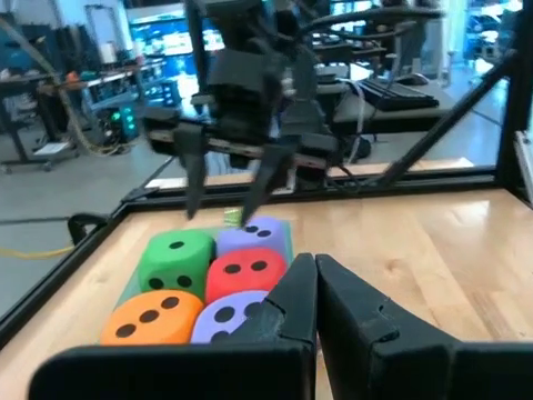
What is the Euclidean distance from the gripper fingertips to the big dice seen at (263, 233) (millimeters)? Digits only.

321

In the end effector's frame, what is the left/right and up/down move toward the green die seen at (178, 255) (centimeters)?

left: 12.7, down: 13.7

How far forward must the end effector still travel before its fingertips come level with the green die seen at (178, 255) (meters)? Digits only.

0.265

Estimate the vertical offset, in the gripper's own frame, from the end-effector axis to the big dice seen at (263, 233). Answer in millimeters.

down: 124

